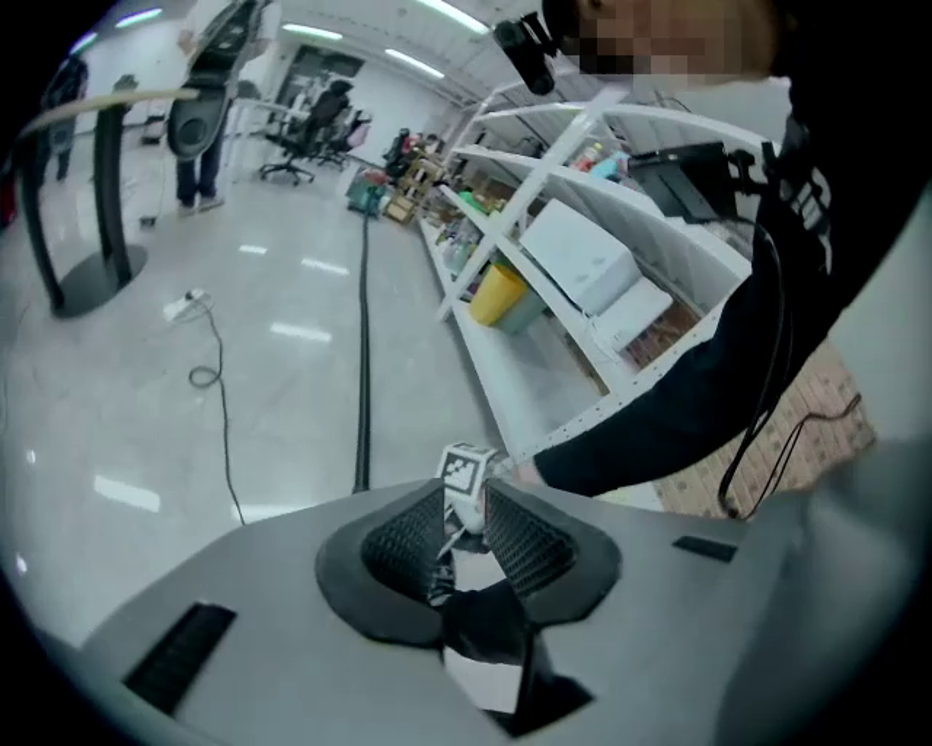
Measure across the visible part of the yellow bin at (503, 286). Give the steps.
Real span ≈ 19.2 cm
Edge pixels: (482, 283), (508, 308)
Apparent span = sqrt((508 - 482)^2 + (308 - 283)^2) = 36 px
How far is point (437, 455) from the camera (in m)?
0.797
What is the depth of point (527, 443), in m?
0.840
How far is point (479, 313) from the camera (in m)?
1.189
